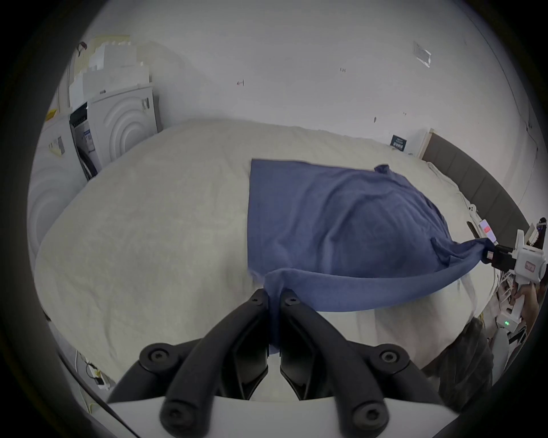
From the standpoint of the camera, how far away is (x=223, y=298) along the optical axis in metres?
0.181

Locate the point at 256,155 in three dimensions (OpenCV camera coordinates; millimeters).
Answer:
(-56, -195, 465)

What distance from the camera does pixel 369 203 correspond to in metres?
0.341

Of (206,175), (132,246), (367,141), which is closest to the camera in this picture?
(132,246)

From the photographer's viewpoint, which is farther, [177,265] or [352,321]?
[177,265]

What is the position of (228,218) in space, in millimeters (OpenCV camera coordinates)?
(-80, -3, 276)

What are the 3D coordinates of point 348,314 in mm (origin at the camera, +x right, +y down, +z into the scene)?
(103, 131, 185)

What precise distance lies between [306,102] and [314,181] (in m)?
0.825

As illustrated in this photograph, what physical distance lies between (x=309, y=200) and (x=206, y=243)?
217 mm

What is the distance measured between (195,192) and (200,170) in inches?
3.80

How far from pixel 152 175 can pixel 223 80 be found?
2.810 feet

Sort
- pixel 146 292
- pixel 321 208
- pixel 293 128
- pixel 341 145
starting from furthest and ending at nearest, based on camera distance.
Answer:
pixel 293 128 → pixel 341 145 → pixel 321 208 → pixel 146 292

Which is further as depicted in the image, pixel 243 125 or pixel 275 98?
pixel 275 98

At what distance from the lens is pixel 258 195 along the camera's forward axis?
0.326m

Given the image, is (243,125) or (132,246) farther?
(243,125)

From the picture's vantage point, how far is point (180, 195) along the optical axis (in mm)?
304

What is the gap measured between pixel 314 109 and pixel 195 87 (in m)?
0.817

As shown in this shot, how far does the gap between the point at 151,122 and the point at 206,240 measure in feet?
3.567

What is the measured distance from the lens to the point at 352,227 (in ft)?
0.946

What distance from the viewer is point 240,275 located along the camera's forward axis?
0.206 metres

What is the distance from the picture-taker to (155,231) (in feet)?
0.762

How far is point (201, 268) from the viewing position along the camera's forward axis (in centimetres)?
20.4

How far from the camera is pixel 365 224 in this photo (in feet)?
0.968
